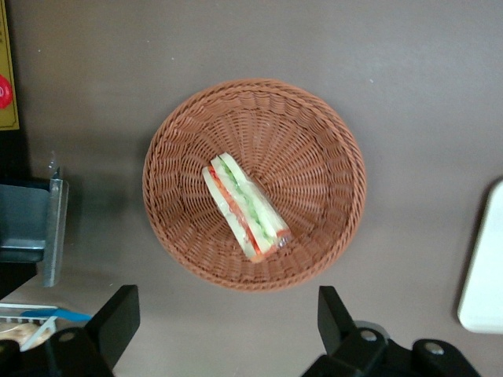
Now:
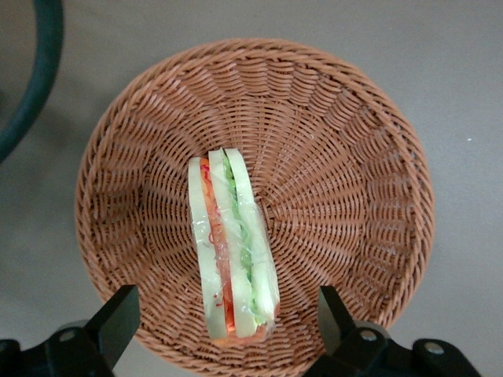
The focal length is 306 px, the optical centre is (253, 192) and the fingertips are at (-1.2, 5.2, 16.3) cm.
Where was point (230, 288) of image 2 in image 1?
[250, 231]
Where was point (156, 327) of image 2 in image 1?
[225, 274]
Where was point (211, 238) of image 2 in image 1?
[230, 210]
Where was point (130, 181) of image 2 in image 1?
[173, 197]
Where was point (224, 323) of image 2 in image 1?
[253, 249]
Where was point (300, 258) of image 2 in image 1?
[292, 200]
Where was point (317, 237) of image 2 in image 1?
[298, 184]
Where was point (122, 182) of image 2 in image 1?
[169, 199]
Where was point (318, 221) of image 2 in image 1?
[294, 174]
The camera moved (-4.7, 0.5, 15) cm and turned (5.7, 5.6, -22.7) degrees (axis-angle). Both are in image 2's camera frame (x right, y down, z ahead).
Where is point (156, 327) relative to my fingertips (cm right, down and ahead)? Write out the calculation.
In image 1: (225, 274)
Lens distortion: small
With the camera's turn undone = (225, 274) rotated by (-5.7, -5.6, 22.7) degrees = (157, 284)
Shift in y = 284 - 327 = -43 px
Pixels from centre = 284 - 192 = 92 px
Depth = (focal length * move down - pixels from centre * move ahead) / shift = (306 * 0.5 - 92 * 15) / (-43) = (153 - 1380) / (-43) = -1227 / (-43) = 28.5 cm
Right of the camera ≈ -9.1 cm
Down from the camera ≈ 12.8 cm
Offset = (right, down, depth) - fingertips = (-9.1, 12.8, 28.5) - (-1.2, 5.2, 16.3) = (-7.9, 7.6, 12.2) cm
Between the fingers? no
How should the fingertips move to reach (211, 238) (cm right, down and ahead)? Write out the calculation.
In image 1: (230, 210)
Lens distortion: small
With the camera's turn undone = (230, 210) rotated by (-5.7, -5.6, 22.7) degrees = (189, 224)
Shift in x = 189 - 211 = -22 px
Pixels from centre = 189 - 253 = -64 px
Depth = (focal length * move right - pixels from centre * move ahead) / shift = (306 * (-4.7) - (-64) * 15) / (-22) = (-1438.2 - (-960)) / (-22) = -478.2 / (-22) = 21.7 cm
Right of the camera = (x - centre x) * depth / focal length = (211 - 253) * 21.7 / 306 = -3.0 cm
Down from the camera = (y - centre y) * depth / focal length = (238 - 192) * 21.7 / 306 = 3.3 cm
Offset = (right, down, depth) - fingertips = (-3.0, 3.3, 21.7) - (-1.2, 5.2, 16.3) = (-1.8, -1.9, 5.4) cm
Between the fingers? no
